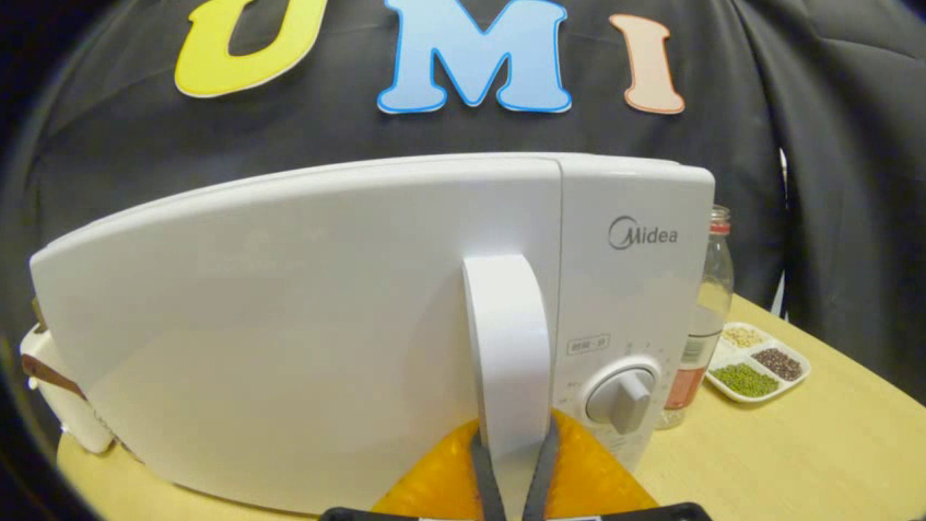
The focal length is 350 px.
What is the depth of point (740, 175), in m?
0.709
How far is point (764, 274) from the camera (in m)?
0.760
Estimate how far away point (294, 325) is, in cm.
10.7
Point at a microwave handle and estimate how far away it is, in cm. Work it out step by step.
Pixel: (504, 346)
Opposite edges: (475, 366), (550, 357)
Size in the image = sqrt((550 - 475)**2 + (366 - 357)**2) = 76 px
True size ~ 2.2 cm
Depth = focal length * true size / size in the image = 350 * 2.2 / 76 = 10.1 cm
